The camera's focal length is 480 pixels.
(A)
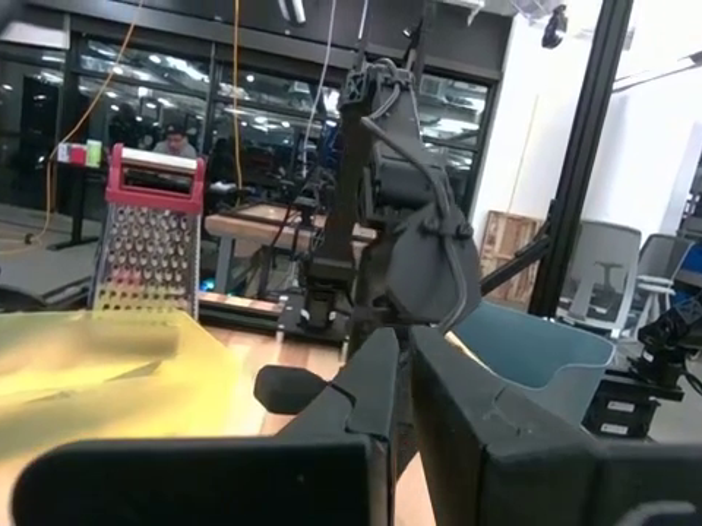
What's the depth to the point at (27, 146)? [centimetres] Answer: about 462 cm
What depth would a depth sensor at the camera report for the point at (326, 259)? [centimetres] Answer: about 75 cm
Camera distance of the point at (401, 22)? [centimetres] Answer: about 440 cm
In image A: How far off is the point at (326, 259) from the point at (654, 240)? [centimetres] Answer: about 371 cm
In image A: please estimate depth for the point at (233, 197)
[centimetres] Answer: about 420 cm
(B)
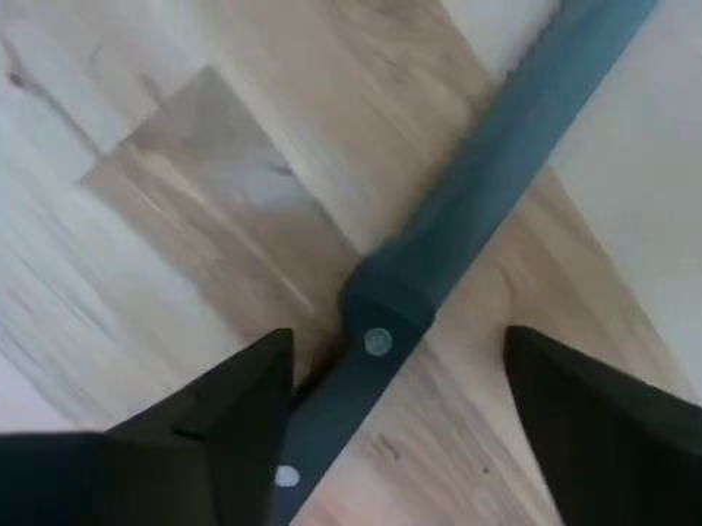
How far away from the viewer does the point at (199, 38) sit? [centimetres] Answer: about 10 cm
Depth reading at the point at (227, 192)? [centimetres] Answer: about 10 cm
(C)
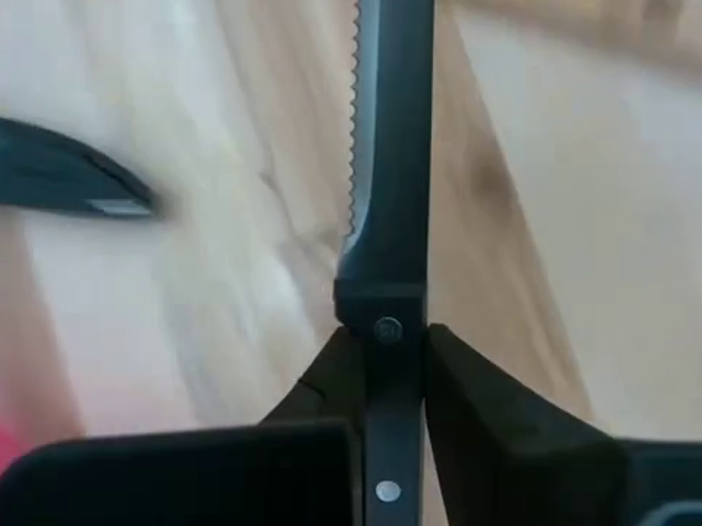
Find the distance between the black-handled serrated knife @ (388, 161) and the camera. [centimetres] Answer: about 9 cm
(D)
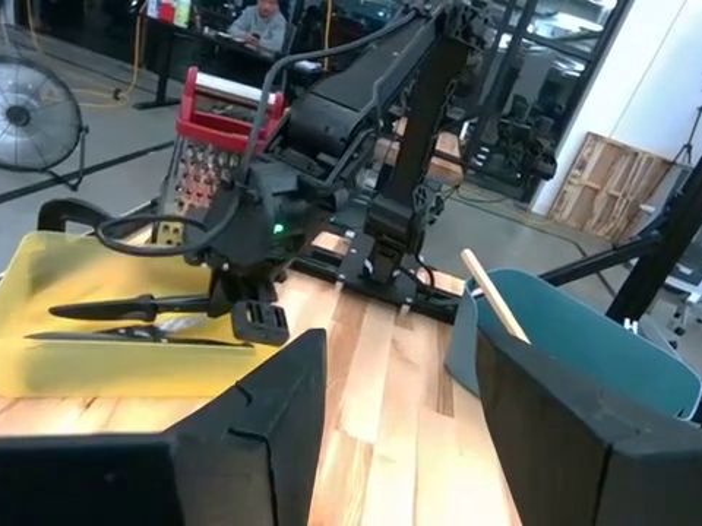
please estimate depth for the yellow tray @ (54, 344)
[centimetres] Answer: about 39 cm
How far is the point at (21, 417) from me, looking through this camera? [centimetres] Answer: about 39 cm
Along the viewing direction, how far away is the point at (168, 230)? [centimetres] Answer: about 59 cm
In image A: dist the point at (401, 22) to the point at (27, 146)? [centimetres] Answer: about 377 cm
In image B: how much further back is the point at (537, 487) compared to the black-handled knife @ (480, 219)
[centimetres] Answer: about 2 cm
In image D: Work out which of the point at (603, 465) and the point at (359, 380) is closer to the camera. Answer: the point at (603, 465)
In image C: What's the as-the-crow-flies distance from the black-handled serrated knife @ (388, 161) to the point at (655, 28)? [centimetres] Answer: about 13 cm
